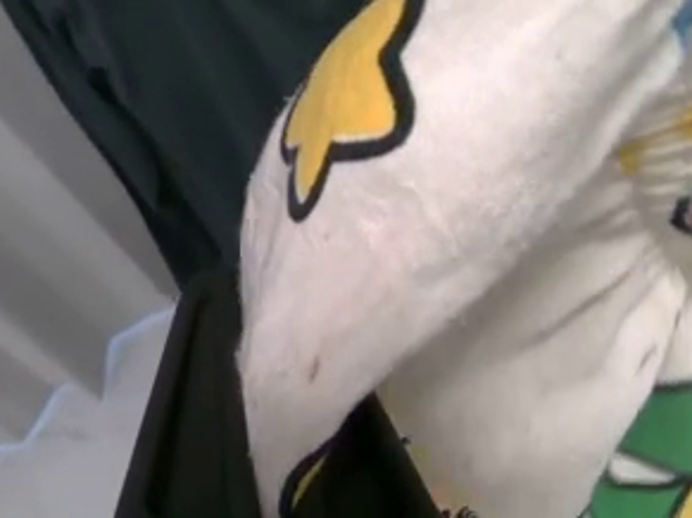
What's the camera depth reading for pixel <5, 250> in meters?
1.28 metres

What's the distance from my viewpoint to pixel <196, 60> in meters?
0.65 metres

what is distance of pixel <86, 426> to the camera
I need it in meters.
1.45 metres

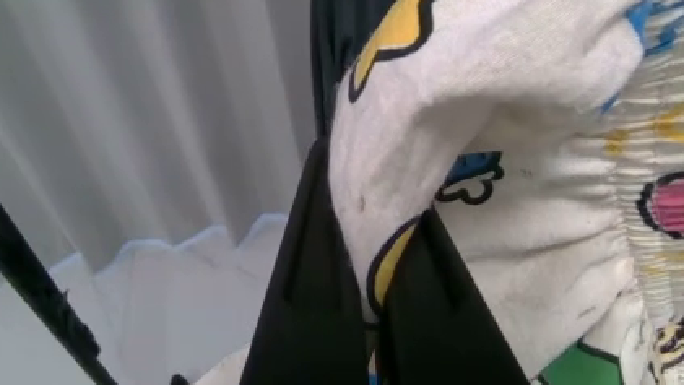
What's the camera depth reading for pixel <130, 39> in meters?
1.11 metres

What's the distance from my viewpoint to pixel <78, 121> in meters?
1.23 metres

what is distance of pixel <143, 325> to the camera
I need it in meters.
1.38 metres

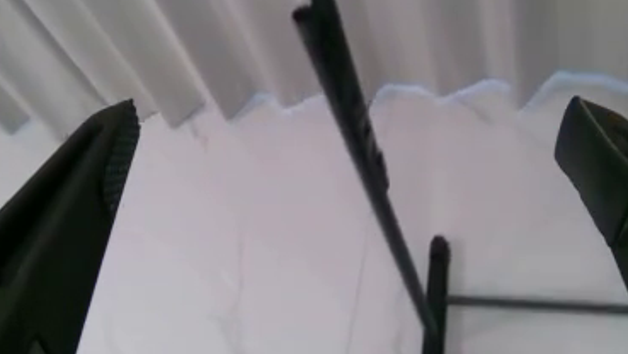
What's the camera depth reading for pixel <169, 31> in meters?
1.35 metres

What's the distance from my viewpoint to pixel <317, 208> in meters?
1.28 metres

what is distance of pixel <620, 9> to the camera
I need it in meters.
1.10 metres

